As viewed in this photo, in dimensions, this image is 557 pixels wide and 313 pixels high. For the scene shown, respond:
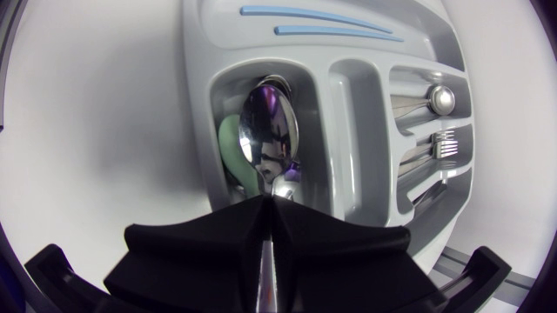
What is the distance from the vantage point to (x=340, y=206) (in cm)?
11.4

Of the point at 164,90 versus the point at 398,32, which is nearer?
the point at 164,90

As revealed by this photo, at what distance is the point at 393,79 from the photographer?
16.8cm

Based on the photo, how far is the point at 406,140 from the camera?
0.123m

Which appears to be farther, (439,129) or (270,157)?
(439,129)

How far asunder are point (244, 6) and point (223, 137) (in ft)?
0.337

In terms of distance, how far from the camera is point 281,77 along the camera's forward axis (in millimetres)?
115

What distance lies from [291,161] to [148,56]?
0.119 meters

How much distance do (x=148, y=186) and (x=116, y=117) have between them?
0.053 meters

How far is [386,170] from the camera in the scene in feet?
0.405

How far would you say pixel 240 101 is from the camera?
4.90 inches

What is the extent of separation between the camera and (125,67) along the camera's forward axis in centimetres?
10.3

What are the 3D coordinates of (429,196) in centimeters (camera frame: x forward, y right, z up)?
(21.0, 22.8, -7.1)

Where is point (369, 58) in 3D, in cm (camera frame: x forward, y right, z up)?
(10.9, 6.5, 5.8)

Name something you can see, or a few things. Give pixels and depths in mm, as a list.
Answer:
- green utensil (228,152): 108 mm
- metal spoon (267,135): 104 mm

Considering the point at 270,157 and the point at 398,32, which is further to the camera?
the point at 398,32

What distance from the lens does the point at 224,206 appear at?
10.0 centimetres

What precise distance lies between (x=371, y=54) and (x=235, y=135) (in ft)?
0.337
